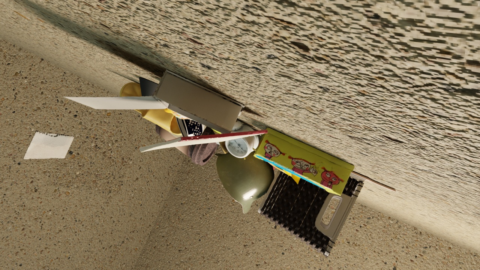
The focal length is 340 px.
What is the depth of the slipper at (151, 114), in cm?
108.1
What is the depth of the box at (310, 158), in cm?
83.4
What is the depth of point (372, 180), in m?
0.887
